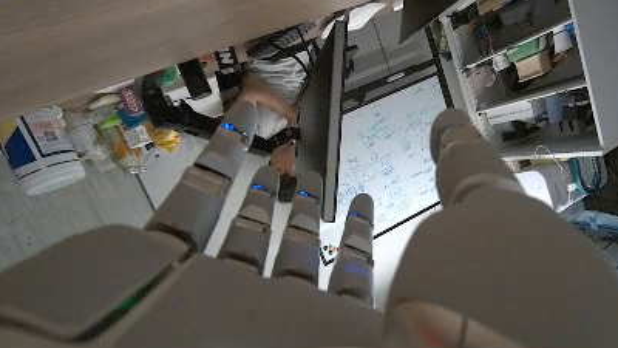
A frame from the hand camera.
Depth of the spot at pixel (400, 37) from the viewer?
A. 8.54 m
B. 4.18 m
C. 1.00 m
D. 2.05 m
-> C. 1.00 m
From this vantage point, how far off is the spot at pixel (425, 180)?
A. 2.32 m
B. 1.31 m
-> A. 2.32 m
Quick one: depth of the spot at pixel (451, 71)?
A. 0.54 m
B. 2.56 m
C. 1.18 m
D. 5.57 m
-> B. 2.56 m
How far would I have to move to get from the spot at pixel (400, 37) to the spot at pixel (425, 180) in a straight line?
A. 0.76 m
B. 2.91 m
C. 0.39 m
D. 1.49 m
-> D. 1.49 m
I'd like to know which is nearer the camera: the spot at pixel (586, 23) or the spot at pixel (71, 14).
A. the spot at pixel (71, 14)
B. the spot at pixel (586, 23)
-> A. the spot at pixel (71, 14)
